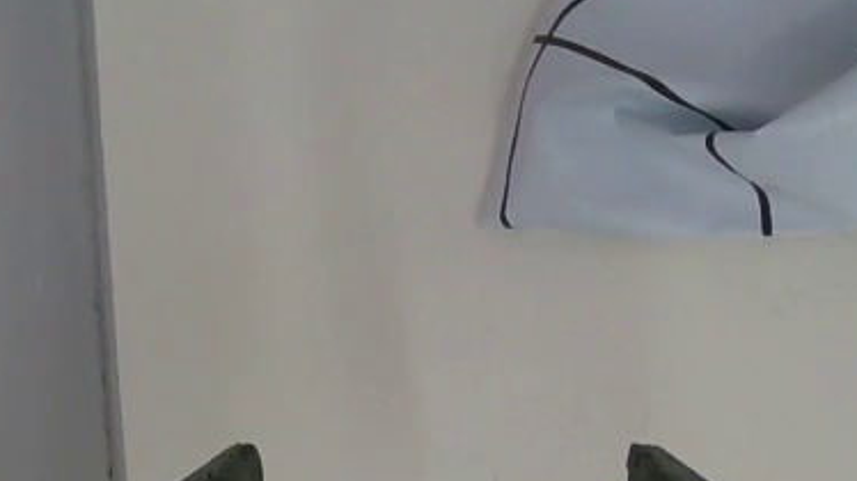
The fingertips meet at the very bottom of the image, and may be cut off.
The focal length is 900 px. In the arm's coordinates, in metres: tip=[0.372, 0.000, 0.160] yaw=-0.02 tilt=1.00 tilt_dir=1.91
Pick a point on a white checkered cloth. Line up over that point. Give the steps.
White checkered cloth: pixel (844, 19)
Where the gripper would land: (670, 429)
Offset right in the image ≈ 0.053 m
Offset up in the image ≈ 0.115 m
Image right, in the arm's axes = (cos(yaw), sin(yaw)) = (cos(-0.02), sin(-0.02)) = (1.000, -0.020)
Image up, in the arm's axes = (-sin(yaw), cos(yaw)) = (0.020, 1.000)
Move = offset right × image right + offset up × image up = 0.053 × (1.000, -0.020) + 0.115 × (0.020, 1.000) = (0.055, 0.114) m
Target = tip + move = (0.372, 0.000) + (0.055, 0.114) = (0.427, 0.114) m
Length of the move = √(0.055² + 0.114²) = 0.127 m
Lined up before moving (within 0.02 m)? 0.127 ≥ 0.02, so no
